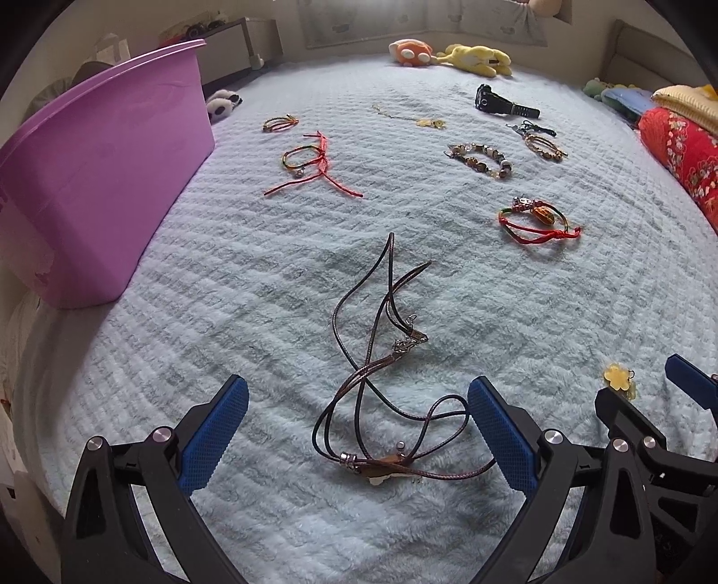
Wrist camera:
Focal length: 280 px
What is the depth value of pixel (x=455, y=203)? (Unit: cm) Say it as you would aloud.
nineteen centimetres
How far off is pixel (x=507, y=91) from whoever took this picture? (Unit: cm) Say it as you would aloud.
forty-four centimetres
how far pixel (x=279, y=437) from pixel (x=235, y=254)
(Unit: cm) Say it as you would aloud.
thirteen centimetres
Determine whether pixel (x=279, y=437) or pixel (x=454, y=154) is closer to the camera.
pixel (x=279, y=437)
